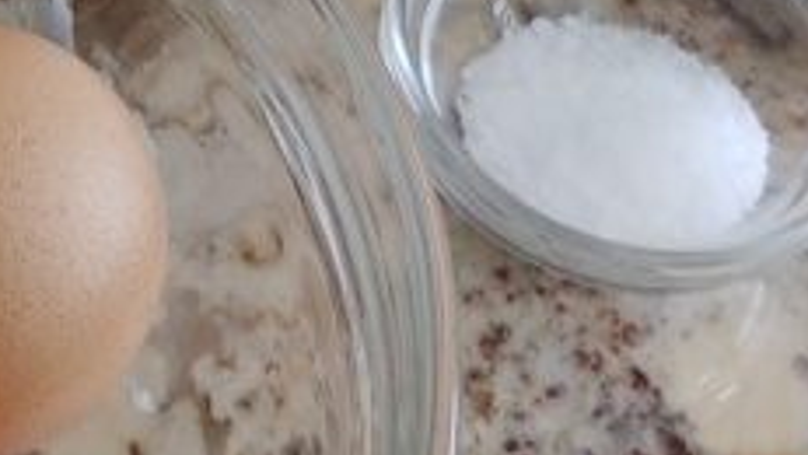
What is the distance between the camera and the coarse salt? (Unit: centimetres)

60.4 cm

